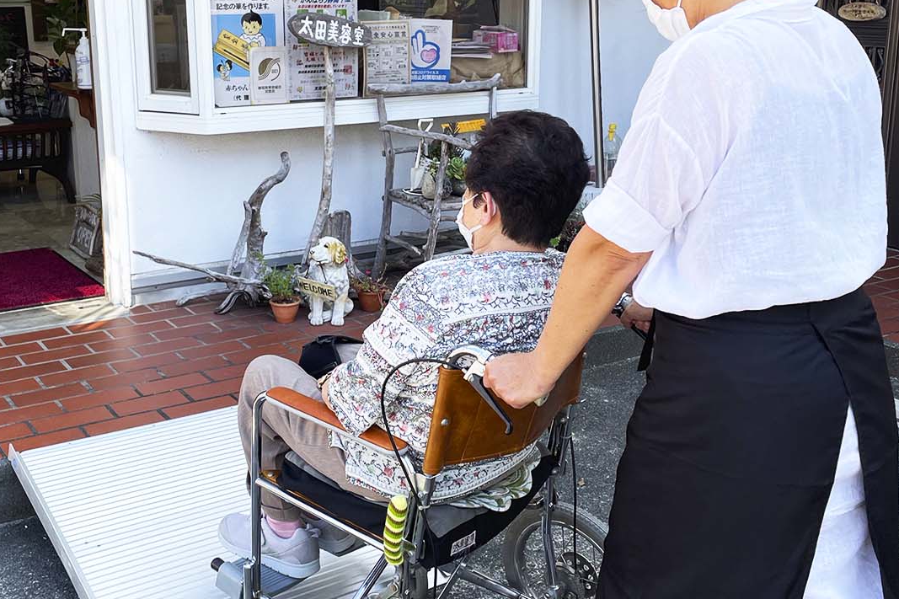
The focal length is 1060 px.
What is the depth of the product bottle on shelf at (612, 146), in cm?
630.1
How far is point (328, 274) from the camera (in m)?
4.789
